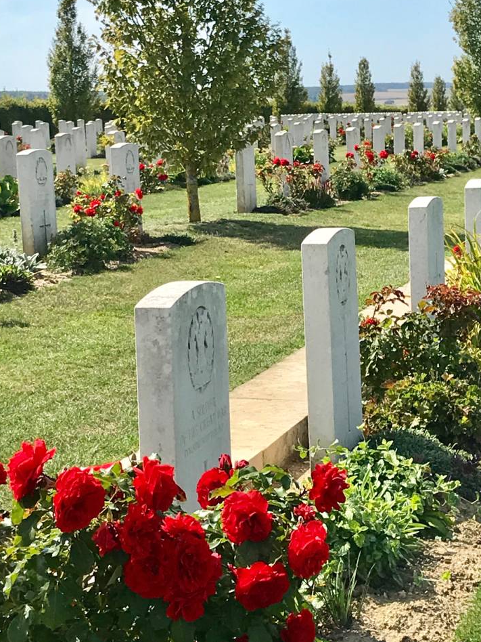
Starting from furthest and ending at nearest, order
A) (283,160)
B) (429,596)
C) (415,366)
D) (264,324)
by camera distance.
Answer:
1. (283,160)
2. (264,324)
3. (415,366)
4. (429,596)

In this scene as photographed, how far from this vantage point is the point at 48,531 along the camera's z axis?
9.12 feet

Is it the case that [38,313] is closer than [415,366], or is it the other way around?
[415,366]

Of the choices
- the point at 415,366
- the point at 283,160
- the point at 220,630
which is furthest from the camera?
the point at 283,160

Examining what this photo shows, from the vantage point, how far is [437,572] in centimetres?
449

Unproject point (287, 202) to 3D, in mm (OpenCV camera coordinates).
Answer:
(851, -2152, 18606)

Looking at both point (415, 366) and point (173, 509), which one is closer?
point (173, 509)

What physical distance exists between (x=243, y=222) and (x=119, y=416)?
33.8 ft

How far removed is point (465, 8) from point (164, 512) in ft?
115

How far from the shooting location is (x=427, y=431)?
19.3 ft

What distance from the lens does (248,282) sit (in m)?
11.6

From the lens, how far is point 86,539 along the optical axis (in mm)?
2699

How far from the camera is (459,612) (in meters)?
4.15

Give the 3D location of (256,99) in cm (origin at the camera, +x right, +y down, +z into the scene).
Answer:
(25, -353, 1630)

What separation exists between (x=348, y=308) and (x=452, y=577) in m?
1.79

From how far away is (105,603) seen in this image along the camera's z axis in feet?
8.99

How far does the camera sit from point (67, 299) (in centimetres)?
1067

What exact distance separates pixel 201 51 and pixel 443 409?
36.7ft

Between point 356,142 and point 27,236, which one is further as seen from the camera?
point 356,142

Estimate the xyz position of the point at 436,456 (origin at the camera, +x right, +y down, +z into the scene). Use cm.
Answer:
(105, 72, 546)

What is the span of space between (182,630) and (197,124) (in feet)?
45.9

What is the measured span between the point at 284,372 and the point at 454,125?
2643 centimetres

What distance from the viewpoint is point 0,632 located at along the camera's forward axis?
2.70 metres
